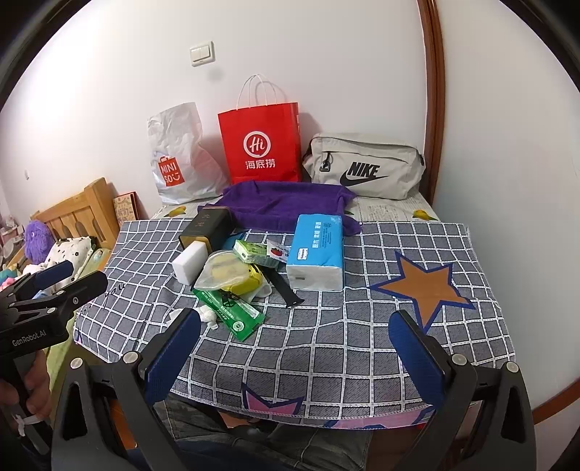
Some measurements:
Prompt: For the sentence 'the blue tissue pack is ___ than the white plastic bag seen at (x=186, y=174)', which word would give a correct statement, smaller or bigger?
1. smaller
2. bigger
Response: 1.

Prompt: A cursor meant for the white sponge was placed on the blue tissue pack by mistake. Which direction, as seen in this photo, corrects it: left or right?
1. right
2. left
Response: 2.

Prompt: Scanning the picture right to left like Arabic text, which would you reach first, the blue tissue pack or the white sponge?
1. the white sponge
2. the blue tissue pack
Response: 2.

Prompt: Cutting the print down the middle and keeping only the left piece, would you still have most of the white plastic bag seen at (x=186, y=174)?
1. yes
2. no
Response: 1.

